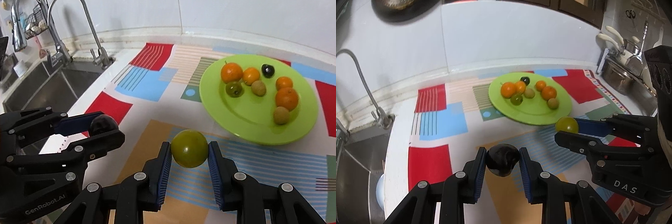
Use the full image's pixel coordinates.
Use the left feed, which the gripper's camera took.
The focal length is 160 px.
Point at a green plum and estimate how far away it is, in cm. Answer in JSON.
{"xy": [189, 148], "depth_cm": 10.4}
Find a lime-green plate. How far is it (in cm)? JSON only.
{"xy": [242, 117], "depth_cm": 23.4}
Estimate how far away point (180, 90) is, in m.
0.294
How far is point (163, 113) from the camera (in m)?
0.260
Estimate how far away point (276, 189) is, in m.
0.065
